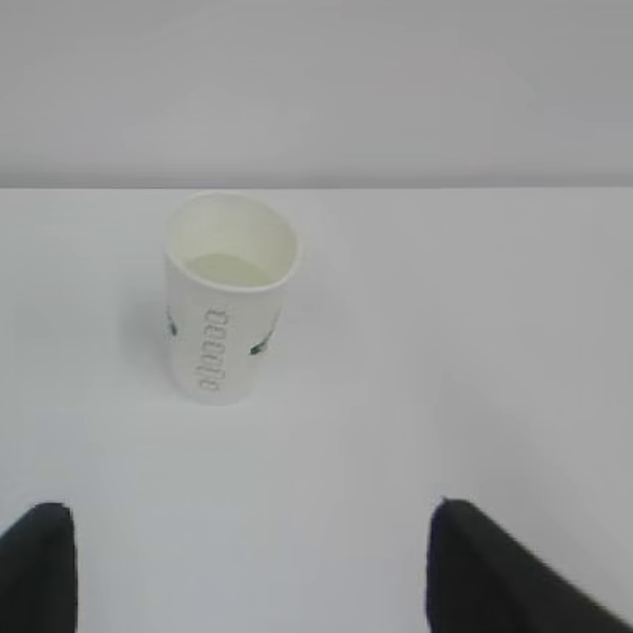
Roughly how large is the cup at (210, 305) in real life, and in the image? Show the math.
Real span ≈ 12.6 cm
Endpoints: (182, 387), (249, 199)
Span in pixels = √((249 - 182)² + (387 - 199)²) = 200 px
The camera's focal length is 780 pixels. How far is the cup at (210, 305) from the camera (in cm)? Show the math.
Depth = focal length · real span / span in pixels = 780 · 12.6 / 200 = 49.1 cm
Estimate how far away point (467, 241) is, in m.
0.668
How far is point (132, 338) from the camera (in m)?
0.543
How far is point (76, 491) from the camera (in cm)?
44.9
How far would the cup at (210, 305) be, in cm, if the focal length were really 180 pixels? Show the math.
Depth = focal length · real span / span in pixels = 180 · 12.6 / 200 = 11.3 cm
